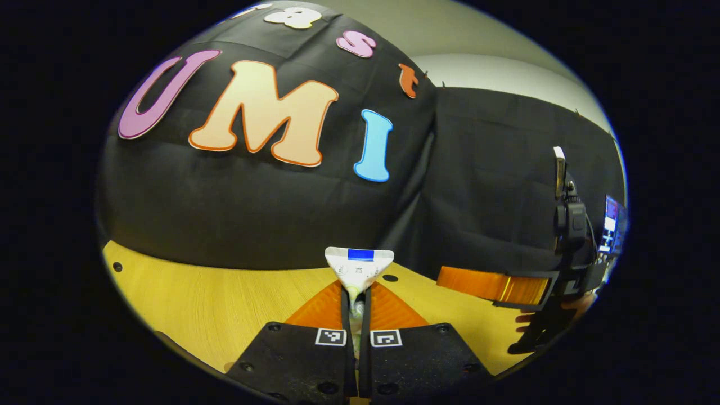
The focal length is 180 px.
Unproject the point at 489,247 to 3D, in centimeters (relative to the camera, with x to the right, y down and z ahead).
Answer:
(56.8, 19.6, 63.0)

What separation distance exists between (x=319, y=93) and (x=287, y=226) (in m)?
0.46

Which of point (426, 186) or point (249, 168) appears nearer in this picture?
point (249, 168)

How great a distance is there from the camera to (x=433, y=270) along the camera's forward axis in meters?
0.78

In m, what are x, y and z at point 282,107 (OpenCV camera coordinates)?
(-0.205, -0.300, 0.369)

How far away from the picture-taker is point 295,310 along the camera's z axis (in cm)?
30.9

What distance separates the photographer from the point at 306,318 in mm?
76

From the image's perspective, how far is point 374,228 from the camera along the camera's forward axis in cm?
70.3

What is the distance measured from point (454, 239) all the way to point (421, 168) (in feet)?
1.38

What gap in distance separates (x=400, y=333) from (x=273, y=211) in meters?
0.46

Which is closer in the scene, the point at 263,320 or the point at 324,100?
the point at 263,320

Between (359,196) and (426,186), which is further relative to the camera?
(426,186)

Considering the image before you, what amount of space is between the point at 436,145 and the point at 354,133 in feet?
1.69

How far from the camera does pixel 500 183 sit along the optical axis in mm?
622

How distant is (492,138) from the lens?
64.4 centimetres

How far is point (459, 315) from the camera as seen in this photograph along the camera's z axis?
0.32 metres

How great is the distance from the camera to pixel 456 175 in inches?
29.95

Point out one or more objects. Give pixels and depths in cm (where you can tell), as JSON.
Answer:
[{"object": "wooden table", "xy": [213, 298]}, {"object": "lit screen", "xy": [610, 225]}, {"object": "white toothpaste tube", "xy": [360, 265], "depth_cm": 12.8}]
